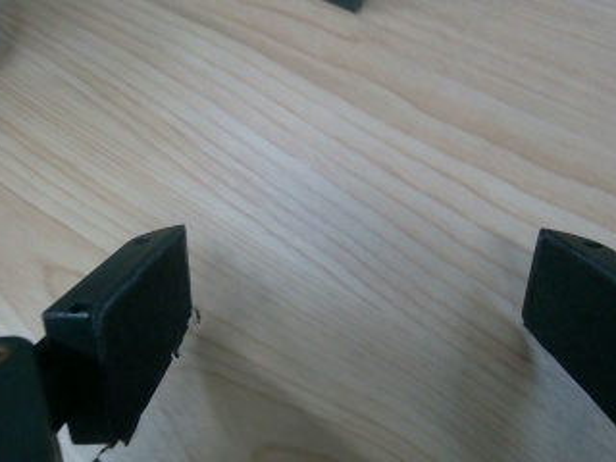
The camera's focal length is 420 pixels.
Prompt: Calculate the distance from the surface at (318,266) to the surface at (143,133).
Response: 7.6 cm

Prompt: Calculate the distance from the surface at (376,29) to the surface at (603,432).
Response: 14.7 cm

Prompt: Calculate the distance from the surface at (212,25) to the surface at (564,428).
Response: 17.5 cm

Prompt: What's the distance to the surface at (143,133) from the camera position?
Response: 14.1 cm

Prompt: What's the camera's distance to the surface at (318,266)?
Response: 11.5 cm

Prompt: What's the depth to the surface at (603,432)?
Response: 9.3 cm

